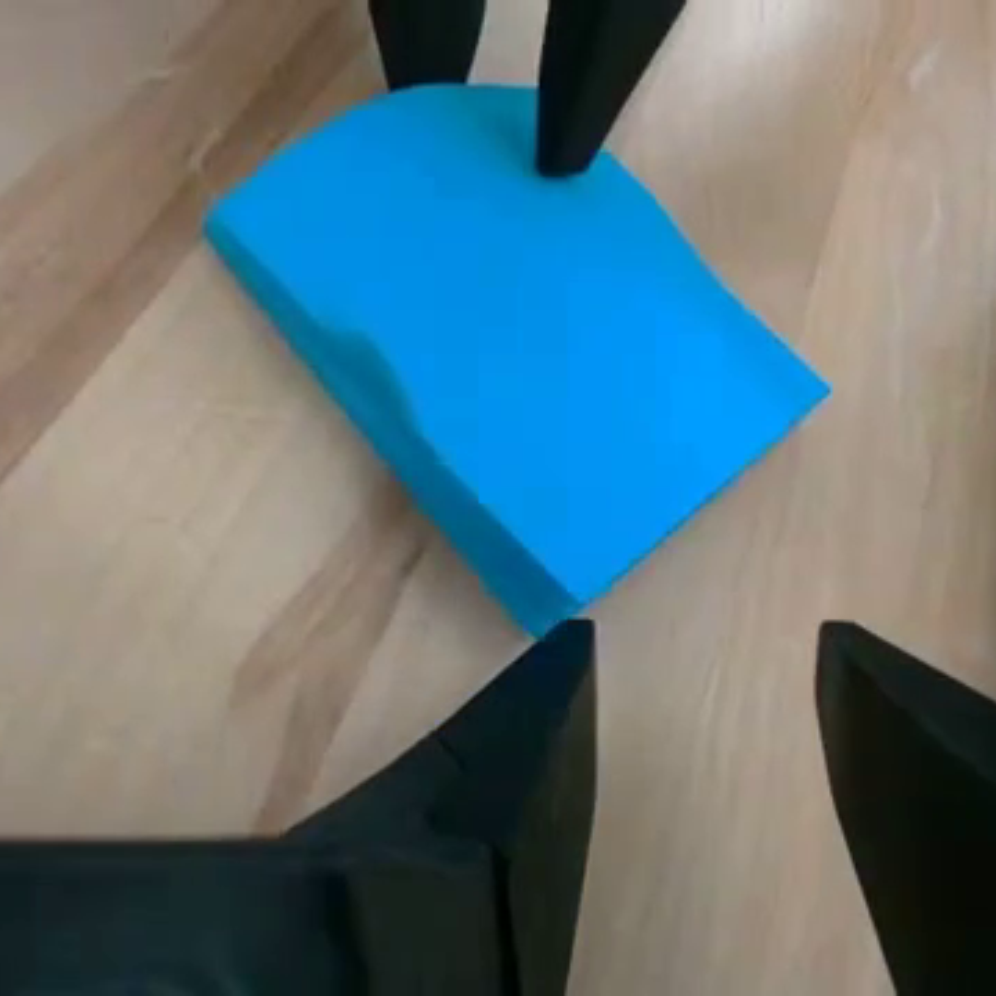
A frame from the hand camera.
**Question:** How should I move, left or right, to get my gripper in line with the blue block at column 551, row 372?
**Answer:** Should be left.

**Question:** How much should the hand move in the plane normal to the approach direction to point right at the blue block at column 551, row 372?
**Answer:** Go 19 millimetres left and 29 millimetres up.

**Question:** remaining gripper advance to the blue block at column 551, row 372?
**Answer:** Roughly 25 millimetres ahead of the tips.

